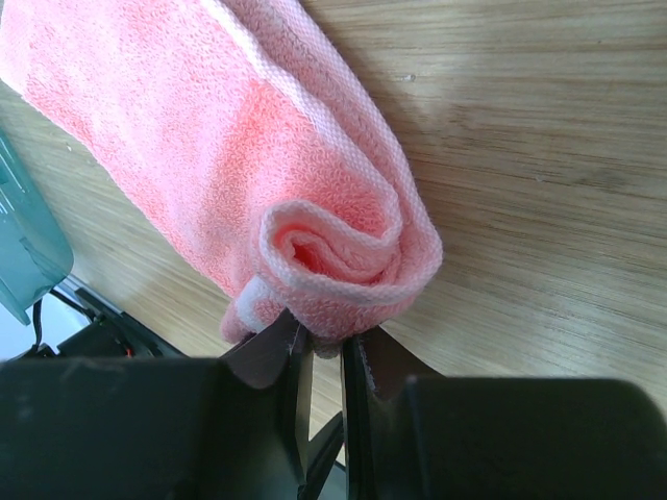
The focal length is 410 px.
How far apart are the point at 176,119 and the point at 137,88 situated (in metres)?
0.02

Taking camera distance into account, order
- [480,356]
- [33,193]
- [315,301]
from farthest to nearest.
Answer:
1. [33,193]
2. [480,356]
3. [315,301]

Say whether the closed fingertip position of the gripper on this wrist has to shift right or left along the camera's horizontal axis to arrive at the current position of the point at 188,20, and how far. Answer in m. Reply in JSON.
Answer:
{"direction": "left", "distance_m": 0.043}

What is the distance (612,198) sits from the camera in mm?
89

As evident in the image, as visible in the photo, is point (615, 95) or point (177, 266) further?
point (177, 266)

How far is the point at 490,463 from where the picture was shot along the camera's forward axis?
29 mm

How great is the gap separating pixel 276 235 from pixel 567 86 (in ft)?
0.24

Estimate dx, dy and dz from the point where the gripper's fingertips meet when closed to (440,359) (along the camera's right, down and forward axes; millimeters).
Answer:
(43, 24, 7)

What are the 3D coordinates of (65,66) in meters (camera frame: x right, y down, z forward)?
(-0.120, -0.082, 0.180)

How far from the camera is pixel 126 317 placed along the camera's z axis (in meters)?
0.47

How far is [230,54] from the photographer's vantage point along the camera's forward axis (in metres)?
0.12

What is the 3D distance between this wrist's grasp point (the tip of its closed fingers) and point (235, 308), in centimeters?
4.5

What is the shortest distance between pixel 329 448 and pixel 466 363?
0.07 metres

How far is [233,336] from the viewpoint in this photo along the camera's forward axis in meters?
0.18

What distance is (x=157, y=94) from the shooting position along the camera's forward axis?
0.15 meters

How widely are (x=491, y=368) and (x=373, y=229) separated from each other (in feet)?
0.23

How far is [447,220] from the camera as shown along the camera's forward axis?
0.12m

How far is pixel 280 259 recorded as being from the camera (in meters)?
0.10

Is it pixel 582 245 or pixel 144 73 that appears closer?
pixel 582 245

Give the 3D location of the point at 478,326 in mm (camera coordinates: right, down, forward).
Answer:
(48, 25, 134)

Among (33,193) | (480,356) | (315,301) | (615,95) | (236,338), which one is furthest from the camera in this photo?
(33,193)

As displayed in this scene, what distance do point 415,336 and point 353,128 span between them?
85mm

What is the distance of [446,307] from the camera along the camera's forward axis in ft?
0.46

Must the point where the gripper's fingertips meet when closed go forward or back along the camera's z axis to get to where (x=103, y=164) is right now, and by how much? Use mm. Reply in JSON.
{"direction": "forward", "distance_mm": 53}

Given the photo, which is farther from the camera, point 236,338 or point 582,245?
point 236,338

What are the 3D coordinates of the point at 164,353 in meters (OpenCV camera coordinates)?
(-0.188, 0.115, 0.447)

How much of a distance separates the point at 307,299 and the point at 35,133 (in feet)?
1.09
